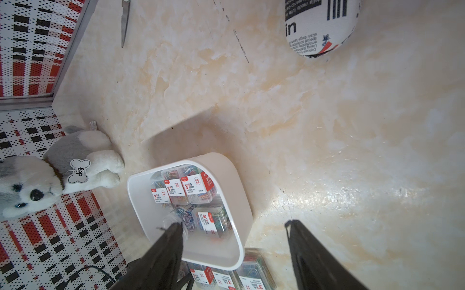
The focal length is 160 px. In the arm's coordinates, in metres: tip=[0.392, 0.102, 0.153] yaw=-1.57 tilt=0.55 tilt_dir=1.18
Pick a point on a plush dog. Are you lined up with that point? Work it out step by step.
Plush dog: pixel (41, 188)
Spot straight below the gripper: (289, 157)
Offset right in the picture ≈ -0.423 m
Offset up in the picture ≈ -0.088 m
Picture right, in the arm's axes = (cos(yaw), sin(yaw)) = (cos(-1.57), sin(-1.57)) = (0.001, -1.000)
Picture up, in the arm's axes = (-sin(yaw), cos(yaw)) = (1.000, 0.001)
Move = offset right × picture right + offset up × picture up = -0.423 × (0.001, -1.000) + (-0.088) × (1.000, 0.001) = (-0.088, 0.423) m
Target = tip + move = (0.392, 0.102) + (-0.088, 0.423) = (0.304, 0.525) m
Length of the move = √((-0.088)² + 0.423²) = 0.432 m
Lined up (within 0.02 m)? 0.432 ≥ 0.02, so no
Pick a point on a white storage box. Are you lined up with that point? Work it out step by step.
White storage box: pixel (220, 254)
Spot straight below the gripper: (289, 157)
Offset right in the picture ≈ -0.085 m
Offset up in the picture ≈ -0.156 m
Picture right, in the arm's axes = (cos(yaw), sin(yaw)) = (cos(-1.57), sin(-1.57)) = (0.001, -1.000)
Picture up, in the arm's axes = (-sin(yaw), cos(yaw)) = (1.000, 0.001)
Move = offset right × picture right + offset up × picture up = -0.085 × (0.001, -1.000) + (-0.156) × (1.000, 0.001) = (-0.156, 0.085) m
Target = tip + move = (0.392, 0.102) + (-0.156, 0.085) = (0.236, 0.187) m
Length of the move = √((-0.156)² + 0.085²) = 0.178 m
Lined up (within 0.02 m)? 0.178 ≥ 0.02, so no
